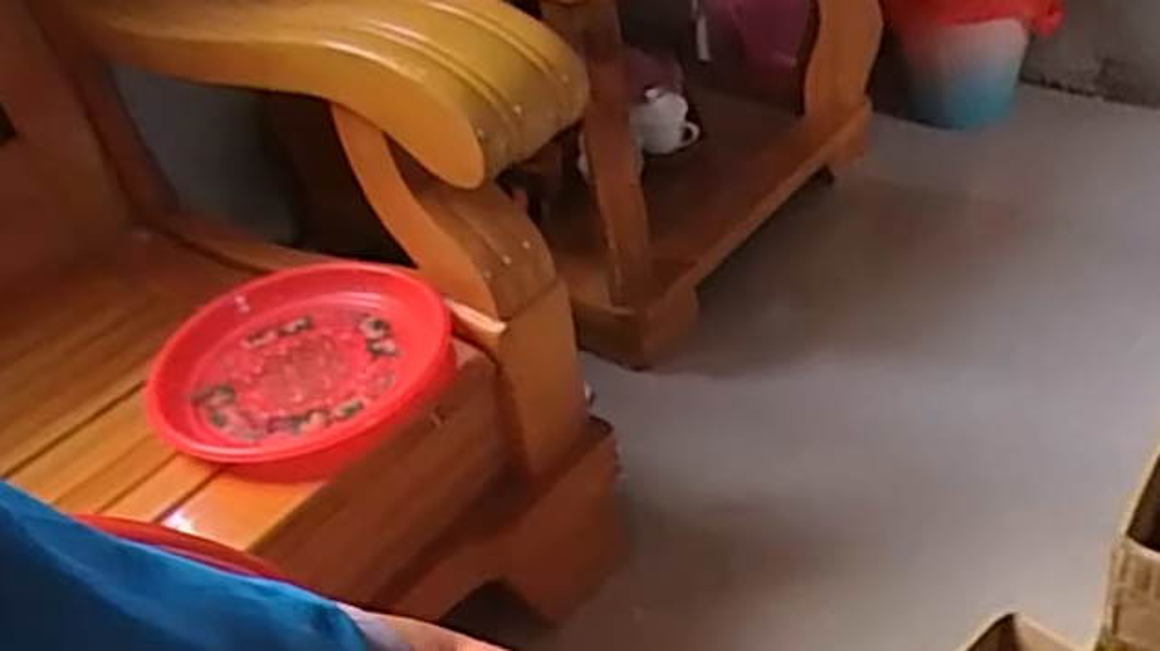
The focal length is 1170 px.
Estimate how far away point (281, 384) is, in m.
0.867
